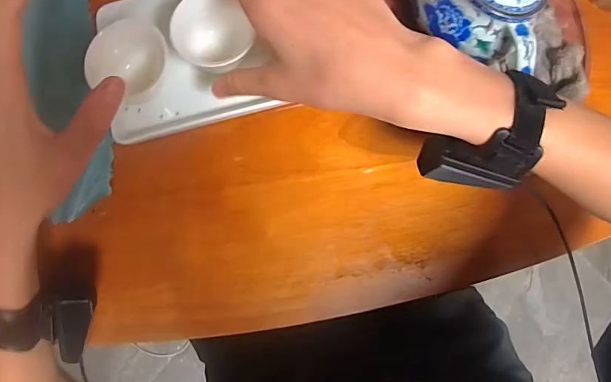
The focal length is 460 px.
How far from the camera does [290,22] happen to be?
9.64 inches

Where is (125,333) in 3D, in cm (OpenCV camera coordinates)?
(-14.3, 11.8, 33.7)

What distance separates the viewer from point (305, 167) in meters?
0.365

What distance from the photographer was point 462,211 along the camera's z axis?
1.223 feet

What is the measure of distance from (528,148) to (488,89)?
4.2 cm

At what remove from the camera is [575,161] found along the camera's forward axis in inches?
9.71

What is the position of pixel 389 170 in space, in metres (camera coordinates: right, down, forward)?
(0.068, -0.016, 0.371)

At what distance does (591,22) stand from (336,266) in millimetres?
400

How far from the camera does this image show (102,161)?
340 millimetres

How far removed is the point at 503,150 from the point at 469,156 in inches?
1.20

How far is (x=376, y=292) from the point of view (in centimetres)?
36.3

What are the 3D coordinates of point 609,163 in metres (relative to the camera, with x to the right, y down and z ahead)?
(0.189, -0.010, 0.241)

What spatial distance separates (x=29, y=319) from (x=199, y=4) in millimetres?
263

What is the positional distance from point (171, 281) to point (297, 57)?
200mm

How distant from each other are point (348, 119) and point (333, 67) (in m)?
0.128

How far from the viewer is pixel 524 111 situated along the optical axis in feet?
0.770

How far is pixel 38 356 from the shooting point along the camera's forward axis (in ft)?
0.940

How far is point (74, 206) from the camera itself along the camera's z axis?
1.081ft
